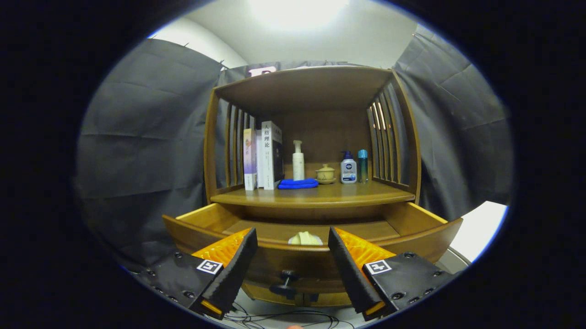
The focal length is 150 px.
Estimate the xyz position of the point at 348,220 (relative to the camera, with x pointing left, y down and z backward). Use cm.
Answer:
(-16.4, 18.1, -43.6)

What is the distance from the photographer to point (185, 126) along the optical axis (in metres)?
0.836

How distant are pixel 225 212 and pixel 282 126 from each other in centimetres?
51.2

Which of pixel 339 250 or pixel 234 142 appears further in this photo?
pixel 234 142

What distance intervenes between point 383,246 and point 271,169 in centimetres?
43.7

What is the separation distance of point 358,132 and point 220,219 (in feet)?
2.181

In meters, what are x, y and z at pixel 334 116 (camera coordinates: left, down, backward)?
(-0.177, -0.289, -0.645)

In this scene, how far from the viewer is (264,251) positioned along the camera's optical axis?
15.1 centimetres

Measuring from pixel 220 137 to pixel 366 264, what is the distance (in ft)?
3.842

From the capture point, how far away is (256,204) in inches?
13.24

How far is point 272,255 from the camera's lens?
0.493ft

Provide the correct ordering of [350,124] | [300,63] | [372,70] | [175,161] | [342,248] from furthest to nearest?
[300,63] → [175,161] → [350,124] → [372,70] → [342,248]

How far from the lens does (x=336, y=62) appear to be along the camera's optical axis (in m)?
1.367

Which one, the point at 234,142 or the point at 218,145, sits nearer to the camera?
the point at 234,142

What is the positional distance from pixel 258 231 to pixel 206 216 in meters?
0.152

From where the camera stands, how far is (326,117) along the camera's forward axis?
2.147 ft

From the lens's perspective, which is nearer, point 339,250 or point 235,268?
point 235,268

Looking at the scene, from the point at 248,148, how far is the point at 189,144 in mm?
714

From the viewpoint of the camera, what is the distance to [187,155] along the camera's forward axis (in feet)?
2.739

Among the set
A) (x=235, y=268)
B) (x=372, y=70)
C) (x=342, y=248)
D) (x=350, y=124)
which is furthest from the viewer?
(x=350, y=124)

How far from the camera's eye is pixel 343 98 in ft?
1.635

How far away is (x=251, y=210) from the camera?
0.487 meters

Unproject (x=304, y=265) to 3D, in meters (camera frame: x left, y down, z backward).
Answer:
(-0.009, 0.132, -0.146)
